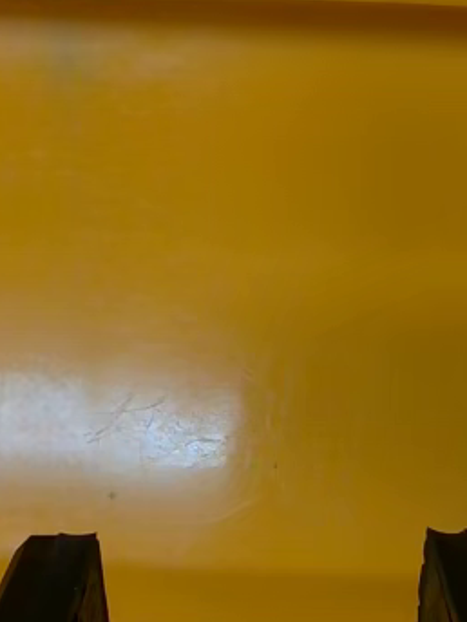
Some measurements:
Please tell me the depth of the spot at pixel (185,496) as seen from the camera. In cm, please. From where the picture was taken, the spot at pixel (185,496) is about 29.2 centimetres away.
How far apart, point to point, are the spot at pixel (185,496) and the spot at pixel (304,471) (cm)? A string stretched from the spot at pixel (185,496) to the spot at pixel (304,471) would measure 4.8 centimetres.
How far back from the lens is the spot at pixel (252,376) (cm)? The spot at pixel (252,376) lies at roughly 26.5 centimetres from the camera.
